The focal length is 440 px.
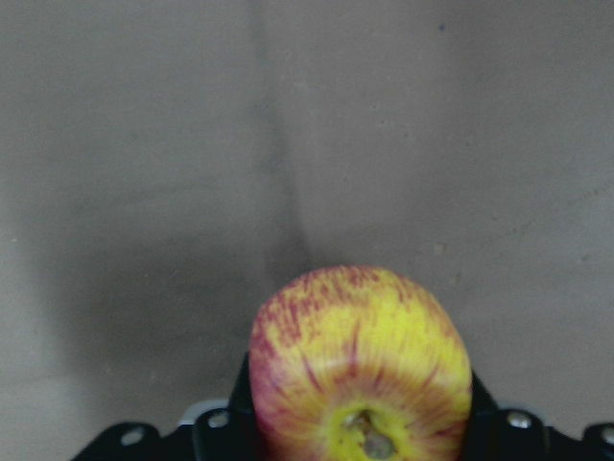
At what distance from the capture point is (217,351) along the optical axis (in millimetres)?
171

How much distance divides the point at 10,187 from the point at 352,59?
130mm

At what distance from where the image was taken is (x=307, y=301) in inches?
4.65

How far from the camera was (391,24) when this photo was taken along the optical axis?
150 millimetres

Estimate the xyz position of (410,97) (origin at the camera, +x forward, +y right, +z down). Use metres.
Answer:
(0.155, 0.034, -0.046)

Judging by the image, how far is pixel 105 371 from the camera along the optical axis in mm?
172

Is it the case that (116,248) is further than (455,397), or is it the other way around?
(116,248)

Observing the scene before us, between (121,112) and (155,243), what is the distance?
0.05m

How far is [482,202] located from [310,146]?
6.6 cm

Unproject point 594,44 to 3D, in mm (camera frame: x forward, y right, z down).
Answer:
(153, 98, -64)

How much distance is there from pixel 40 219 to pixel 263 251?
81 millimetres

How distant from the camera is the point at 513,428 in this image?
0.11 metres

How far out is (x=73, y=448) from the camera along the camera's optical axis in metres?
0.18

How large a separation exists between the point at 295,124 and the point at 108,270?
0.09 m

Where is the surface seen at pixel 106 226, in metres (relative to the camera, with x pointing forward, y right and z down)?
(0.161, -0.075, -0.001)

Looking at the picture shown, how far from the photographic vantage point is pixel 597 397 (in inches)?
7.02

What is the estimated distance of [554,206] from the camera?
163 millimetres

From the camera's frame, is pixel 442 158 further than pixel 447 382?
Yes

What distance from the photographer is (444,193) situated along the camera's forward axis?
0.16m

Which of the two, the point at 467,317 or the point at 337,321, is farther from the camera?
the point at 467,317

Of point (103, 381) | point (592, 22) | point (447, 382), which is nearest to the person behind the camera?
point (447, 382)

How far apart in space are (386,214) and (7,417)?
0.555 ft

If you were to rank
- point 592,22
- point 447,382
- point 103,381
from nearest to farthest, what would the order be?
point 447,382 < point 592,22 < point 103,381
